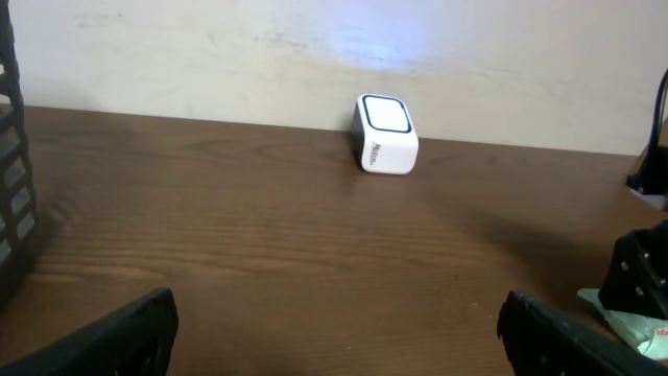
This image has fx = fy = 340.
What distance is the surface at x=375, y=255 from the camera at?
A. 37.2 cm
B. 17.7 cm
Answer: A
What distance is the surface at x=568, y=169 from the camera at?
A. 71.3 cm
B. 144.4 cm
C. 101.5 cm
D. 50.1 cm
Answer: A
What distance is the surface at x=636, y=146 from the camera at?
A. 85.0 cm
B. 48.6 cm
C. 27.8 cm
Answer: A
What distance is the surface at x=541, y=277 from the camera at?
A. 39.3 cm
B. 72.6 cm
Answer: A
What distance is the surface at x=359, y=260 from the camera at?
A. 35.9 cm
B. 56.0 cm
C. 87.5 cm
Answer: A
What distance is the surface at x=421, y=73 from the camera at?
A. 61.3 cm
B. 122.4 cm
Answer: A
